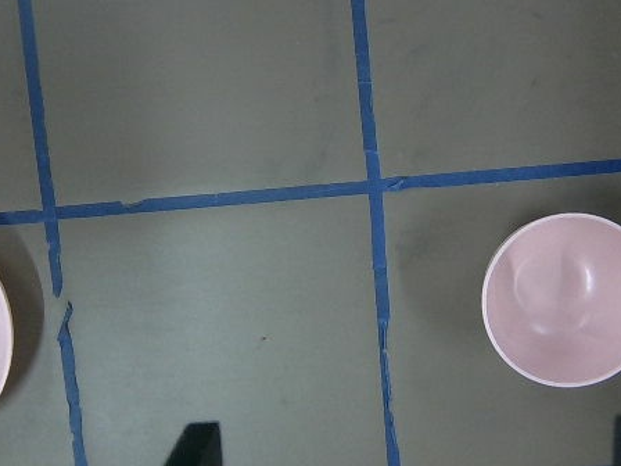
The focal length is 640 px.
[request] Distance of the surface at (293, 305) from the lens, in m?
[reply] 0.497m.
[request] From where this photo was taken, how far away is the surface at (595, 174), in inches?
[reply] 18.3in.
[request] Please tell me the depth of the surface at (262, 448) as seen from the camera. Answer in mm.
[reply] 515mm.
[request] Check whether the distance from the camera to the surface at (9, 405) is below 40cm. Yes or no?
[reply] No.
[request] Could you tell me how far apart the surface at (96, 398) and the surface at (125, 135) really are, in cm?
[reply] 20.5cm.
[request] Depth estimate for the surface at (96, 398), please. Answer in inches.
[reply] 20.5in.
